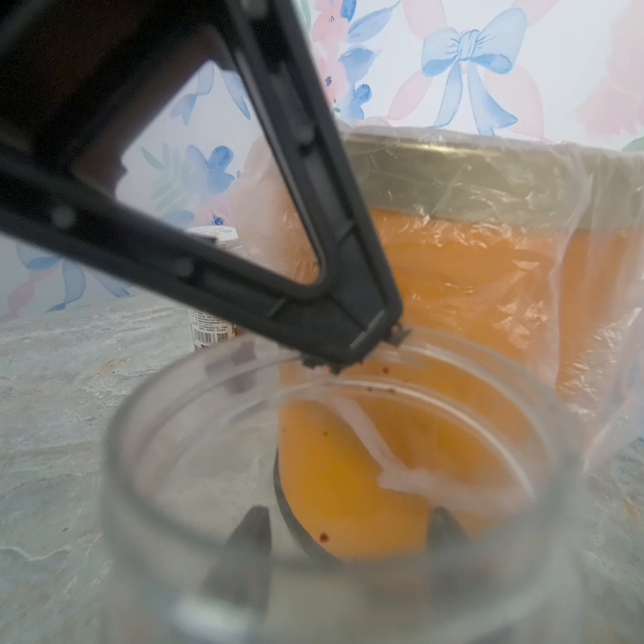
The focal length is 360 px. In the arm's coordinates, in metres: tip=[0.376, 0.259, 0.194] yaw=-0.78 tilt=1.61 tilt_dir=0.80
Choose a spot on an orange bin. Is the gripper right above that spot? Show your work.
Orange bin: pixel (502, 250)
Where the gripper would land: below the image
Error right in the image: about 0.056 m
Error up in the image: about 0.083 m
Image right, in the arm's axes = (cos(yaw), sin(yaw)) = (cos(-0.78), sin(-0.78)) = (0.711, -0.703)
Image up, in the arm's axes = (-sin(yaw), cos(yaw)) = (0.703, 0.711)
Move = error right * image right + error up * image up = 0.056 * (0.711, -0.703) + 0.083 * (0.703, 0.711) = (0.098, 0.020) m
New position = tip + move = (0.376, 0.259) + (0.098, 0.020) = (0.474, 0.279) m
Distance to move = sqrt(0.098^2 + 0.020^2) = 0.100 m
Lined up (within 0.02 m)? 0.100 >= 0.02, so no
